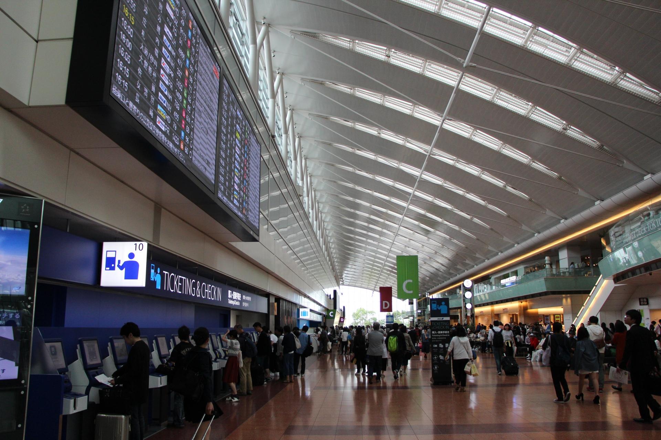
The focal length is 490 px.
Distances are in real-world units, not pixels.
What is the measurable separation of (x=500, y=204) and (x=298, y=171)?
12.0 meters

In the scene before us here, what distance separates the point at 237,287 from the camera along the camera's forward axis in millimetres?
15891

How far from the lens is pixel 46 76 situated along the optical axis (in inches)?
164

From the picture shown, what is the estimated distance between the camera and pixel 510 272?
43.3 metres

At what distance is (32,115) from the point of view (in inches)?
171

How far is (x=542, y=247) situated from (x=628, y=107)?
19861mm

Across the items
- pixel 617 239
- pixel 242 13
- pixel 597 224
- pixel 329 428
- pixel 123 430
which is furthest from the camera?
pixel 597 224

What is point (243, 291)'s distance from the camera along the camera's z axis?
14.5 metres

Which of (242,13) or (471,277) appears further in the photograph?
(471,277)

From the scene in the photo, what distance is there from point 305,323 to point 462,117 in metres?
20.1

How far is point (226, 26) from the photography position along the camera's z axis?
35.4ft

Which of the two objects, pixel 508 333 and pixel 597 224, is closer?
pixel 508 333

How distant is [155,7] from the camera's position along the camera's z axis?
17.1ft

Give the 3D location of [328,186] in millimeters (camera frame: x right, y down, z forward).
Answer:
(-115, -2512, 35969)

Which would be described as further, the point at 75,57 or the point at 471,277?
the point at 471,277

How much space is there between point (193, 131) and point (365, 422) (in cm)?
496

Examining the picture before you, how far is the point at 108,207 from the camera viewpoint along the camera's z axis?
6055 millimetres

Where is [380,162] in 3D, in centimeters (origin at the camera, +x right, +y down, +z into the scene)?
(281, -324, 2745)

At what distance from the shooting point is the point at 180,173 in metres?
5.89

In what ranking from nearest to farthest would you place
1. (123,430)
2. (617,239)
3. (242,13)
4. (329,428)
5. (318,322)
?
(123,430)
(329,428)
(242,13)
(617,239)
(318,322)

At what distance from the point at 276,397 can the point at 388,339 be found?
14.6 feet

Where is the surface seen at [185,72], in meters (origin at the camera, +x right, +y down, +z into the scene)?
(-1.83, -1.85, 6.10)

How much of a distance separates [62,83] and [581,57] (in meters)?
14.8
